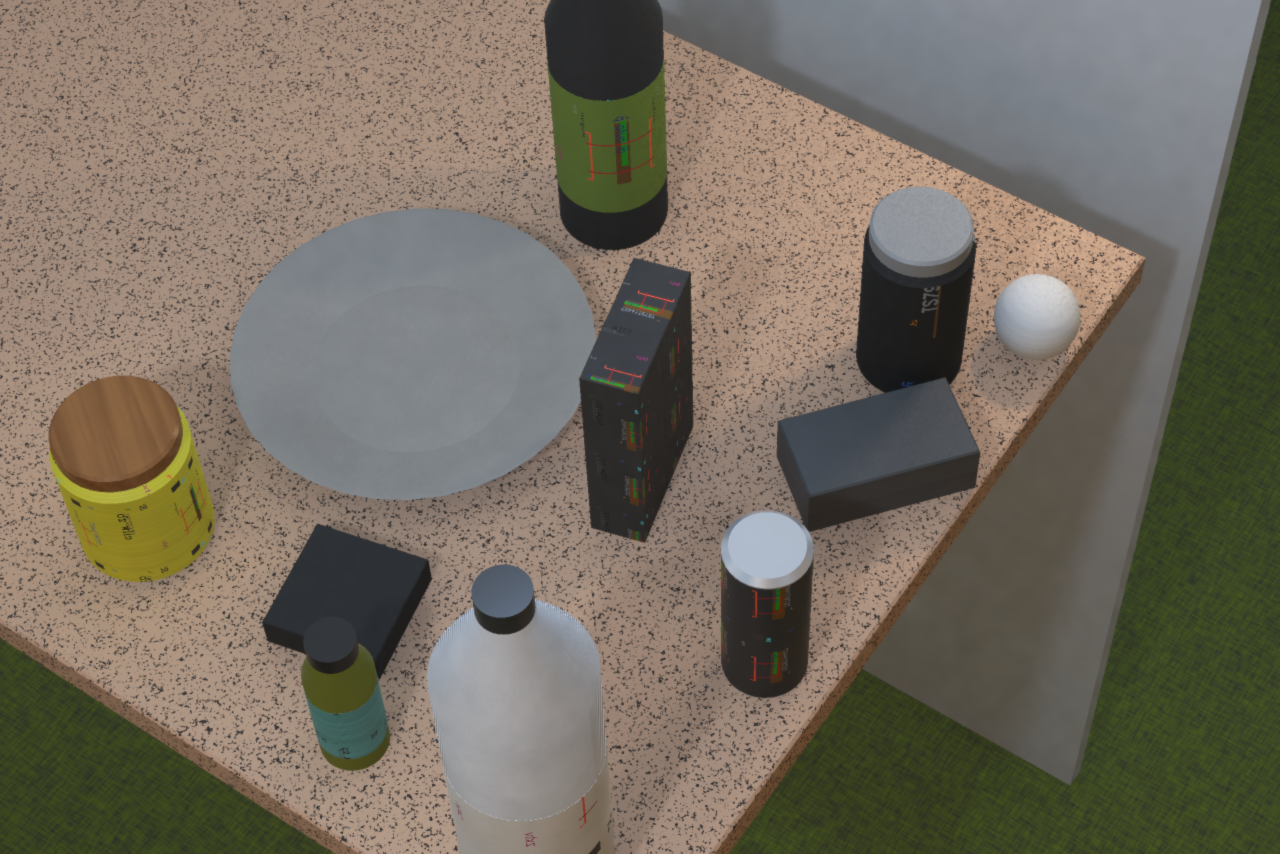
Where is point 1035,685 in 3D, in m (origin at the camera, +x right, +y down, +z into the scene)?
(0.379, 0.248, 2.381)

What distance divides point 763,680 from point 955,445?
7.96 inches

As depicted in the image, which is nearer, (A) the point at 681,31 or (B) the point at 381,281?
(B) the point at 381,281

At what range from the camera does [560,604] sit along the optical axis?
155.2cm

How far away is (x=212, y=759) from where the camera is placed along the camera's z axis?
1.50 m

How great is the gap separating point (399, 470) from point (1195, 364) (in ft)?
4.64

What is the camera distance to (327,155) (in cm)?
177.6

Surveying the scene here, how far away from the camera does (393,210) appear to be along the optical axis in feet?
5.72

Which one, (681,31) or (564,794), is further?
(681,31)

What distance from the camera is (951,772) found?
2492mm

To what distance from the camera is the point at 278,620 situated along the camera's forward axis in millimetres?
1523

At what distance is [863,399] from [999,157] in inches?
13.92

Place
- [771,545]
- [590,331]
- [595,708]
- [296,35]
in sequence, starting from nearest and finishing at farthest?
[595,708]
[771,545]
[590,331]
[296,35]

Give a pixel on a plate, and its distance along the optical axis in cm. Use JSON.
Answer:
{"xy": [411, 354], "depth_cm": 166.5}

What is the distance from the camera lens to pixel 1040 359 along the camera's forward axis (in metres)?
1.64

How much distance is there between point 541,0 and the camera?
186.1 cm

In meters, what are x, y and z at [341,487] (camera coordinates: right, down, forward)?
(-0.190, 0.038, 1.579)

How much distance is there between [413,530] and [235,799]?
99.5 cm
